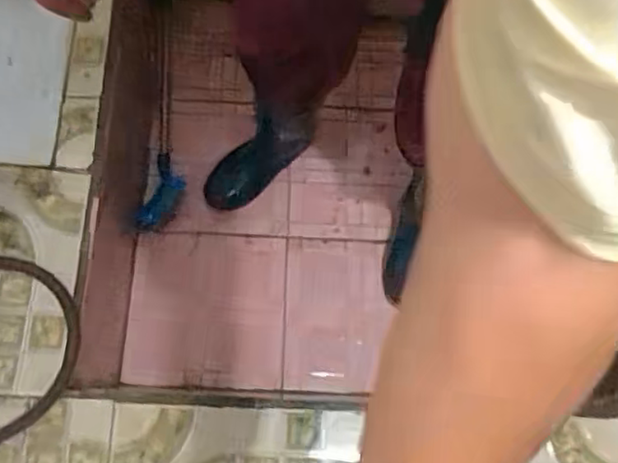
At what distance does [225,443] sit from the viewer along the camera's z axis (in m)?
0.763

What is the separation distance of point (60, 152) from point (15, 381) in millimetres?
306

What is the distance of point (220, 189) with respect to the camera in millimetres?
1055

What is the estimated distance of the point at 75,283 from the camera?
810 millimetres

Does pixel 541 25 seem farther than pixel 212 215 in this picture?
No

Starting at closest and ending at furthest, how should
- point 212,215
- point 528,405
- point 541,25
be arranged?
1. point 541,25
2. point 528,405
3. point 212,215

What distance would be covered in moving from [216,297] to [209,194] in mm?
173

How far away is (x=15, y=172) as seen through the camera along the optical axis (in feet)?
2.795

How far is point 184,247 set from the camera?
1.047 metres

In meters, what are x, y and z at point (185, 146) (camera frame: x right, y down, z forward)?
(-0.215, -0.147, 1.089)

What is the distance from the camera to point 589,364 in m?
0.245

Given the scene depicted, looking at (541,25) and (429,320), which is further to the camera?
(429,320)

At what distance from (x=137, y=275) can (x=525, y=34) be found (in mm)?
908

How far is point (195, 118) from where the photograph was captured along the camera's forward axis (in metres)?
1.099

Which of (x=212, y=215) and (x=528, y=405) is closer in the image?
(x=528, y=405)

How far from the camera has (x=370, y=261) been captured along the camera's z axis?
1069 mm

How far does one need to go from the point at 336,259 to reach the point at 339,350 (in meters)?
0.150

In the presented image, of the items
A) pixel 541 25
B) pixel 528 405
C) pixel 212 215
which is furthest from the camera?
pixel 212 215

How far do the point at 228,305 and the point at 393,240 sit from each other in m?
0.291

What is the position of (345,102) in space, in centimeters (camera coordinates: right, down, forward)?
(6.0, -22.8, 113.0)

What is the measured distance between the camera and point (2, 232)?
82.7 cm

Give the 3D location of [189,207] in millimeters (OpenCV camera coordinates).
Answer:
(-203, -41, 1067)

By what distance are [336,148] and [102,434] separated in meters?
0.604
